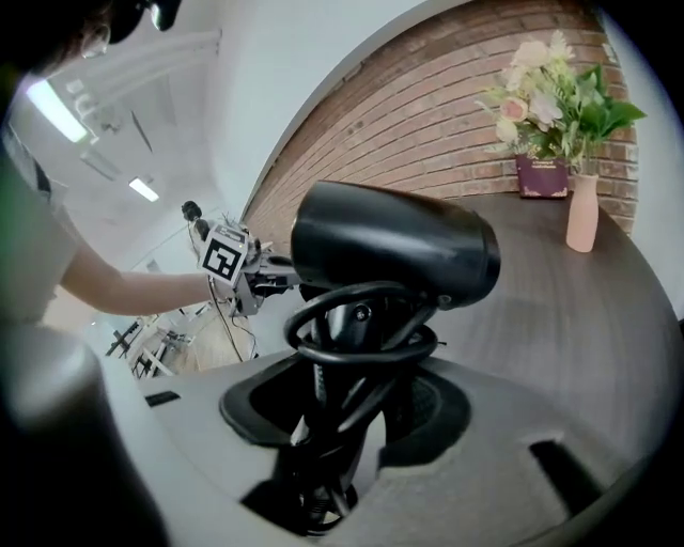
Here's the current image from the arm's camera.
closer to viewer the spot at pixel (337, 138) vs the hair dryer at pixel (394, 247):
hair dryer at pixel (394, 247)
